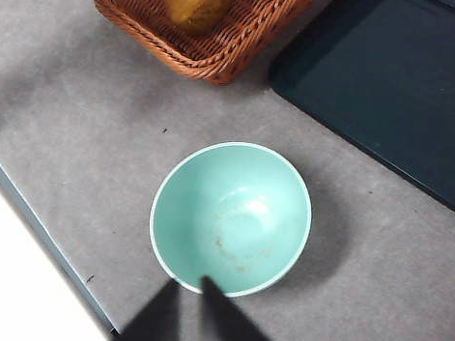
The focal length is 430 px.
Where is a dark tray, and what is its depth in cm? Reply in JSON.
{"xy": [389, 68], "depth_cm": 38.2}
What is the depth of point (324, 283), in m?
0.332
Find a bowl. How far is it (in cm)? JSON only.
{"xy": [231, 212], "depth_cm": 37.1}
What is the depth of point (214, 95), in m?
0.432
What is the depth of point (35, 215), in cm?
43.6
